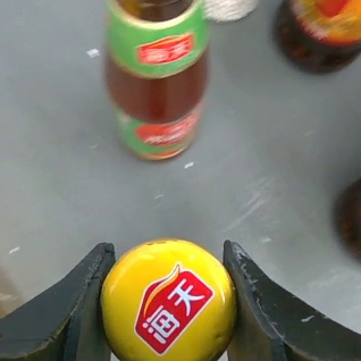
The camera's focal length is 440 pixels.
[request] Determine whether the grey table @ (2, 140) is located at a distance greater than 9 inches from the camera. True or false?
[reply] True
[request] camera to the point at (41, 338) distance pls
A rough figure will do.
[reply] Approx. 3 inches
[request] is the point at (91, 308) behind the point at (90, 194) depth-wise
True or false?
[reply] False
[request] What is the distance between the camera and the point at (260, 4)? A rough figure will do.
[reply] Approx. 13 inches
[request] distance camera the point at (234, 24)
A rough figure will do.
[reply] Approx. 13 inches
[request] So is the point at (56, 145) further from the camera than 5 inches, would you say? True or false?
[reply] True
